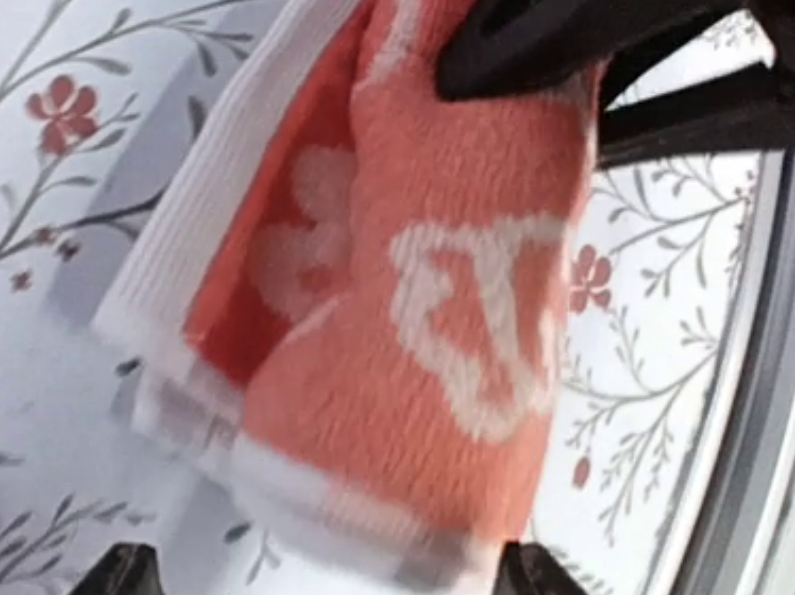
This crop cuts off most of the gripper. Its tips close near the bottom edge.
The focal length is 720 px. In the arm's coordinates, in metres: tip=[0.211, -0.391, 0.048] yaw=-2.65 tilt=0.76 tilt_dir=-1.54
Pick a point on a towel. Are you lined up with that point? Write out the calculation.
Towel: pixel (296, 283)
Where the gripper would land, going straight down: (315, 569)
Error right in the picture ~ 0.007 m (measured parallel to the ground, though from here the point appears left of the landing spot)
Error up in the picture ~ 0.046 m
Picture right, in the arm's axes = (cos(yaw), sin(yaw)) = (cos(-2.65), sin(-2.65)) = (-0.882, -0.472)
Picture up, in the arm's axes = (-sin(yaw), cos(yaw)) = (0.472, -0.882)
Move = error right * picture right + error up * picture up = 0.007 * (-0.882, -0.472) + 0.046 * (0.472, -0.882) = (0.016, -0.044) m
New position = tip + move = (0.211, -0.391) + (0.016, -0.044) = (0.227, -0.435) m
Length of the move = sqrt(0.016**2 + (-0.044)**2) = 0.047 m
Lined up (within 0.02 m)? 0.047 >= 0.02, so no
